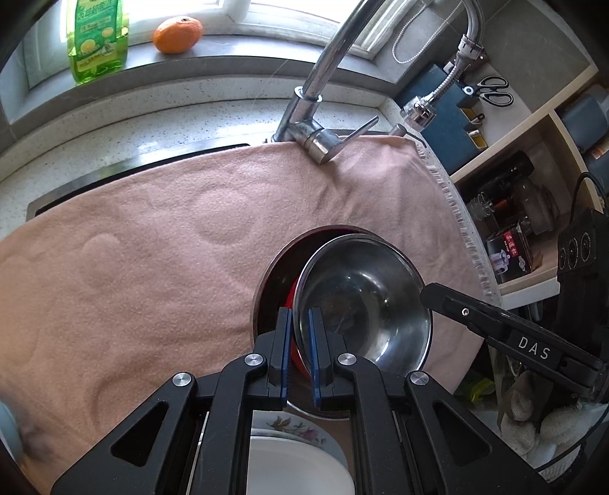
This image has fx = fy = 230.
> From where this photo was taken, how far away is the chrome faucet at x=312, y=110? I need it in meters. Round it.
Roughly 0.25 meters from the viewpoint.
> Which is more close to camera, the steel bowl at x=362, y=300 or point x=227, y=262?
The steel bowl at x=362, y=300 is nearer the lens.
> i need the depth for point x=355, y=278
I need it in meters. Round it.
Approximately 0.17 meters.
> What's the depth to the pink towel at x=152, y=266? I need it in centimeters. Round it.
The pink towel at x=152, y=266 sits about 18 centimeters away.
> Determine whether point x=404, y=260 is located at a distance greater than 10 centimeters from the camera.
yes
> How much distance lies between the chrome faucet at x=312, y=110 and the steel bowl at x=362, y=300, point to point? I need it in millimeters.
It comes to 230 millimeters.
